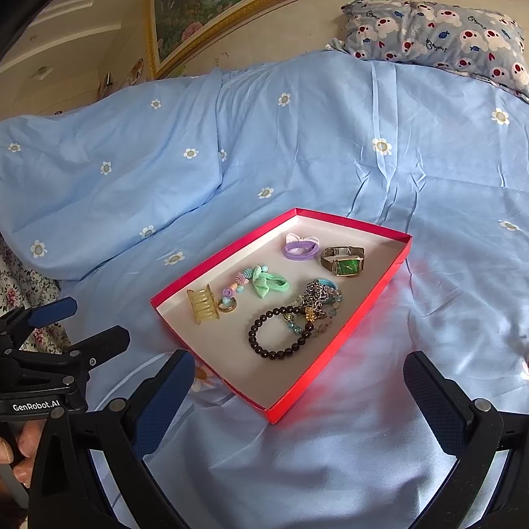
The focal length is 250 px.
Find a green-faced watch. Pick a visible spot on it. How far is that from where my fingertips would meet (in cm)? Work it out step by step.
Where the fingertips would meet: at (299, 348), depth ≈ 12.9 cm
Green-faced watch: at (342, 262), depth ≈ 29.4 cm
Forward = object depth − fingertip depth = 29.4 − 12.9 = 16.5 cm
Right of the fingertips ≈ 5.3 cm
Down from the fingertips ≈ -5.7 cm
Total distance = √(forward² + right² + down²) = √(16.5² + 5.3² + (-5.7)²) = 18.2 cm
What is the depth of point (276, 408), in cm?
15.8
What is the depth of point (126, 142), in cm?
57.9
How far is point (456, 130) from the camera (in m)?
0.406
